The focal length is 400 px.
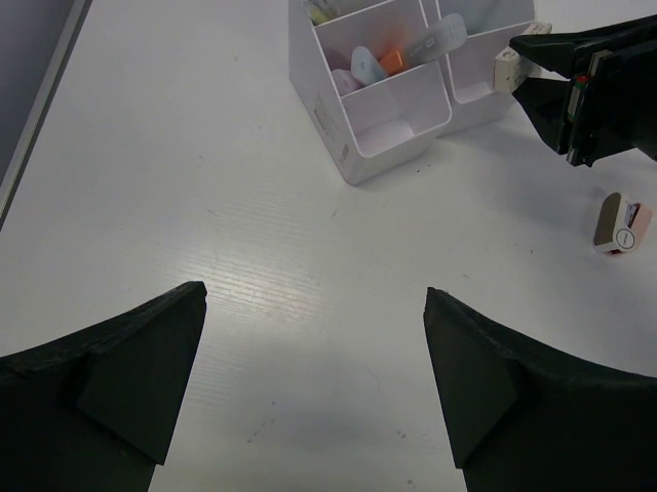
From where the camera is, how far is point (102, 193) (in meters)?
0.37

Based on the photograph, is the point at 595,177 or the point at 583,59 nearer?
the point at 583,59

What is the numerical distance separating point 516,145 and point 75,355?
45.4cm

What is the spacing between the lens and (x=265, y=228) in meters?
0.38

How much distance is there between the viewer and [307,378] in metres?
0.36

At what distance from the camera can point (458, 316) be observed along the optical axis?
11.0cm

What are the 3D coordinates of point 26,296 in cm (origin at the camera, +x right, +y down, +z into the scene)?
(-26.3, 4.1, 34.6)

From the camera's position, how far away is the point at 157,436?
4.37 inches

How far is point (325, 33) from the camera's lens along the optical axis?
30.9 cm

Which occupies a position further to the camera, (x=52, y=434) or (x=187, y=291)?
(x=187, y=291)

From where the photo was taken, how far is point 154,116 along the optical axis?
39.2cm

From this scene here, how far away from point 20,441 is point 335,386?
31.7 centimetres

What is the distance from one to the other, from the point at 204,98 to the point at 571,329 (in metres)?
0.43

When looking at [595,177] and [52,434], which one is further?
[595,177]

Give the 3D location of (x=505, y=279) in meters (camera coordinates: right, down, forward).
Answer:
(0.176, 0.030, 0.400)

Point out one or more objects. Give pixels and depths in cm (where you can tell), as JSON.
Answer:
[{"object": "bins", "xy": [395, 138]}, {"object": "box", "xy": [505, 70], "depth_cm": 31.5}, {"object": "clear tube", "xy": [436, 42]}]

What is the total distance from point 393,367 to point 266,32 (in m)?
0.37

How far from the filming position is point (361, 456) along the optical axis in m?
0.35
